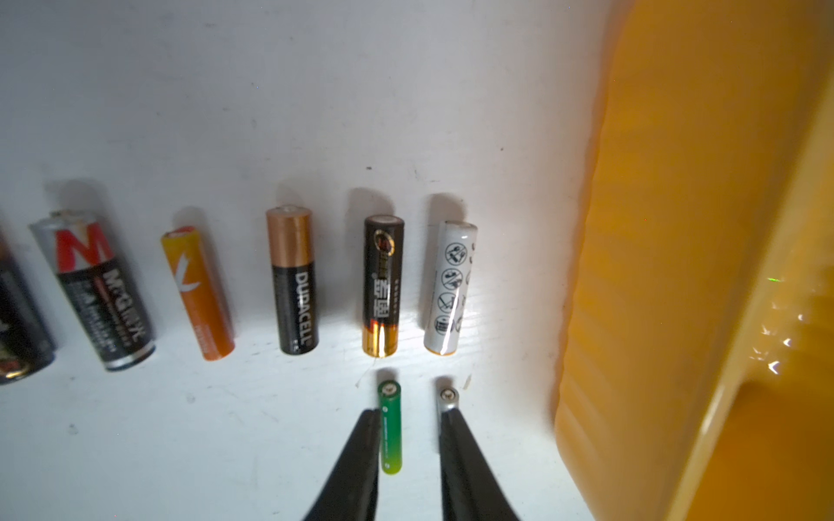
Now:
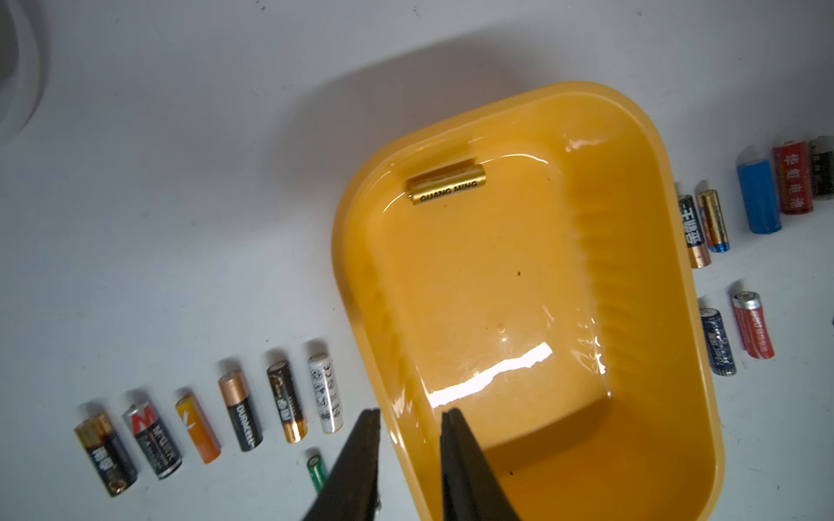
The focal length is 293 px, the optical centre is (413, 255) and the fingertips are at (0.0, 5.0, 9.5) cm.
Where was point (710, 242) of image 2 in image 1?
out of view
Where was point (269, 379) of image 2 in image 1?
[367, 238]
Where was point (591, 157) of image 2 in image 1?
out of view
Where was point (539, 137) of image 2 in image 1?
out of view
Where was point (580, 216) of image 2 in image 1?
out of view
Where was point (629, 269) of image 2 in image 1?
out of view
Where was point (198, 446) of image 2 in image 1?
[197, 328]
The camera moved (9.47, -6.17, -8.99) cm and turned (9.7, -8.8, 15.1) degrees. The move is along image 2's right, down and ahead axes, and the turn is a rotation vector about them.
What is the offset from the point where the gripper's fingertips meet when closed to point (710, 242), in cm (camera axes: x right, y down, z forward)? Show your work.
Match in image 1: out of view, so can't triangulate
Depth ≈ 21.3 cm
Right of the camera = (x - centre x) · depth / focal length = (710 - 413) · 21.3 / 293 = 21.6 cm
Down from the camera = (y - centre y) · depth / focal length = (242 - 255) · 21.3 / 293 = -0.9 cm
Offset = (right, down, depth) - fingertips = (21.6, -0.9, 21.3) - (0.0, 5.0, 9.5) = (21.6, -5.9, 11.8) cm
If I closed now, would that point be between the fingertips? no
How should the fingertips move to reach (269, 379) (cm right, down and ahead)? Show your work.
Match in image 1: (367, 238)
Lens distortion: small
With the camera's turn undone = (367, 238) rotated by (-9.7, 8.8, -15.1) degrees = (415, 294)
Parallax in x = 415 - 269 = 146 px
Pixels from centre = 415 - 413 = 2 px
Depth = (focal length · move right - pixels from centre · move ahead) / parallax = (293 · 9.47 - 2 · (-8.99)) / 146 = (2774.71 - (-17.98)) / 146 = 2792.69 / 146 = 19.1 cm
Right of the camera ≈ -9.4 cm
Down from the camera ≈ 7.6 cm
Offset = (right, down, depth) - fingertips = (-9.4, 7.6, 19.1) - (0.0, 5.0, 9.5) = (-9.4, 2.6, 9.6) cm
If I closed now, would that point be between the fingertips? no
